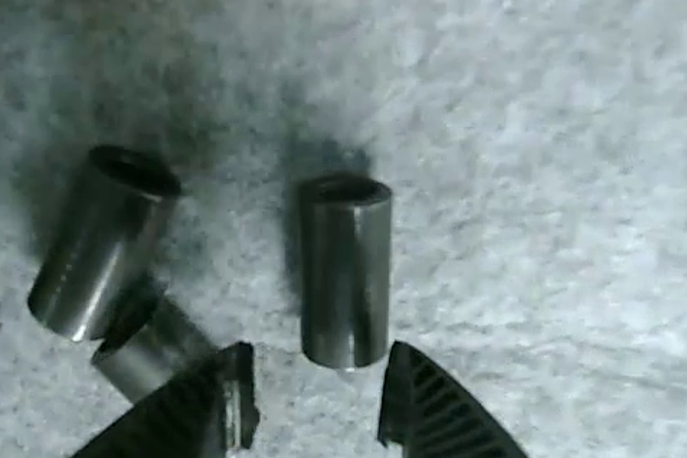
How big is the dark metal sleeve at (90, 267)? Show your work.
Physical size ≈ 3.6 cm
Edges: (61, 333), (142, 154)
Size in the image = √((142 − 61)² + (333 − 154)²) = 196 px
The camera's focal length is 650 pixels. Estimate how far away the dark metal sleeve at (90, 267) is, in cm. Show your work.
Distance from the camera = focal length × physical size / size in the image = 650 × 3.6 / 196 = 11.9 cm
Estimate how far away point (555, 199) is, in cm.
12.7
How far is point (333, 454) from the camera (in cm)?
14.9
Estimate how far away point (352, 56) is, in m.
0.12
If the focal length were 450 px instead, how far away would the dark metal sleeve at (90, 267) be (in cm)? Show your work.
Distance from the camera = focal length × physical size / size in the image = 450 × 3.6 / 196 = 8.3 cm
